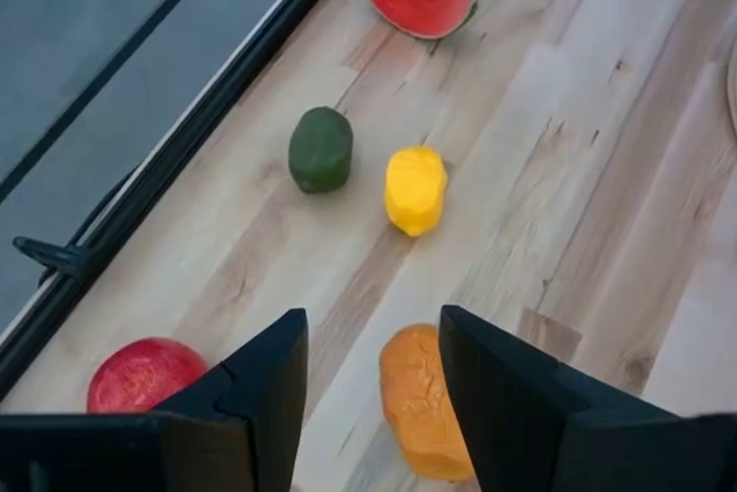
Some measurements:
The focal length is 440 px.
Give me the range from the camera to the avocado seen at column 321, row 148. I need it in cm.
About 34.7 cm

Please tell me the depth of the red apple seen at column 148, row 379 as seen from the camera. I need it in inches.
About 10.6 in

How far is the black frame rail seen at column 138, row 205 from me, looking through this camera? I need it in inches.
About 15.7 in

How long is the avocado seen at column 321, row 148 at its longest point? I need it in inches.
About 2.8 in

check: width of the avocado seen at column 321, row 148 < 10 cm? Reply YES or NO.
YES

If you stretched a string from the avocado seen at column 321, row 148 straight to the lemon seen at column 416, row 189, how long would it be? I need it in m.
About 0.083 m

